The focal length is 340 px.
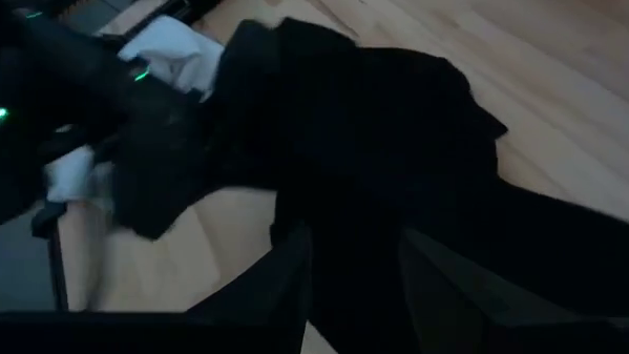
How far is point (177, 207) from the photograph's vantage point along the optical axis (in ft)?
0.666

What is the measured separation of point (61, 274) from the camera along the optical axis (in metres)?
0.436

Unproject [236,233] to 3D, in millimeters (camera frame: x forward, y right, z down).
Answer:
(367, -84, 61)

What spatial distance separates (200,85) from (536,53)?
1.230ft

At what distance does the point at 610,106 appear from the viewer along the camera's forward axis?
11.27 inches

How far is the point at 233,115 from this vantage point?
0.715ft

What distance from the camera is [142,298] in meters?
0.376

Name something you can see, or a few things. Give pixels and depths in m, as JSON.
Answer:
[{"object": "garment", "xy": [384, 127], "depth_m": 0.344}]

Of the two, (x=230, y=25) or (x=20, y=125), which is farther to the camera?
(x=230, y=25)

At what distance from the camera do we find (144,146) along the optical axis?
0.183 meters

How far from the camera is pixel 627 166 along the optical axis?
10.36 inches

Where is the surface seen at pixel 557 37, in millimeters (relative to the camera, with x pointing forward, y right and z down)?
(330, 241, -139)

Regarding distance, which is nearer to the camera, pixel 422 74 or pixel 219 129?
pixel 219 129

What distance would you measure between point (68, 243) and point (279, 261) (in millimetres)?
501

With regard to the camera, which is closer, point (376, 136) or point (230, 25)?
point (376, 136)

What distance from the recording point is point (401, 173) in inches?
12.52

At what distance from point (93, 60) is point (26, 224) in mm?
448
